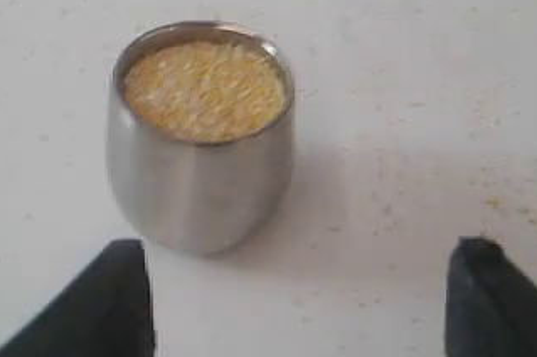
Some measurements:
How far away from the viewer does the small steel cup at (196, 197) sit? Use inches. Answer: About 11 inches.
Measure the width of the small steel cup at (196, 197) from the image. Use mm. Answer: Approximately 68 millimetres.
